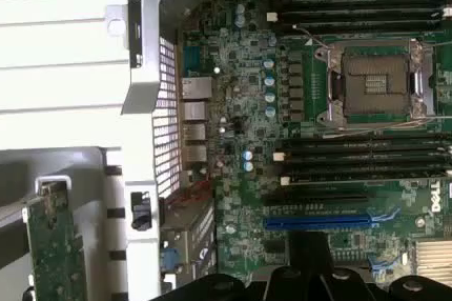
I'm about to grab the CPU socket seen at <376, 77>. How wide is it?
8.4 cm
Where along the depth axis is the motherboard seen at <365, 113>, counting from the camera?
35.3 cm
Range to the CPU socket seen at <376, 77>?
35.4 cm
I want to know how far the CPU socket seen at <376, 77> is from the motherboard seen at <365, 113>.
3.2 cm
